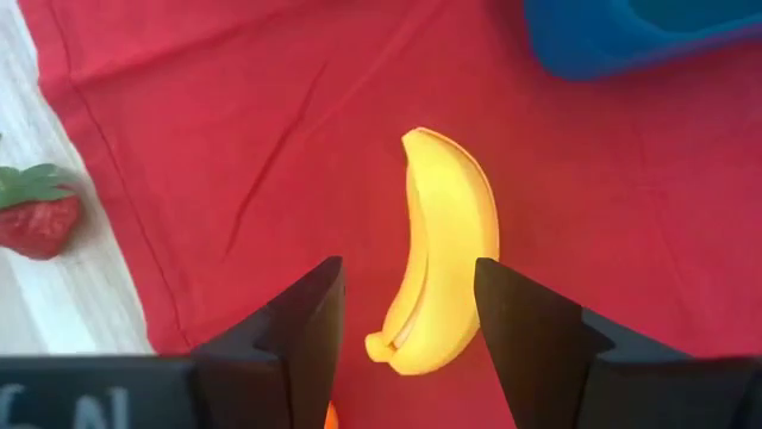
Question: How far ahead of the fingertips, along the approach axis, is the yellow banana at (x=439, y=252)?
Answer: That'd be 3 cm.

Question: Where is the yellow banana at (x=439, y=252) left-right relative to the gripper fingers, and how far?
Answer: Something like 1 cm to the right.

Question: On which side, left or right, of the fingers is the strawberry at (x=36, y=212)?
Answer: Left for the strawberry at (x=36, y=212).

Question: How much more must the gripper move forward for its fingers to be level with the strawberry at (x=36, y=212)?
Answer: Roughly 4 cm ahead of the tips.

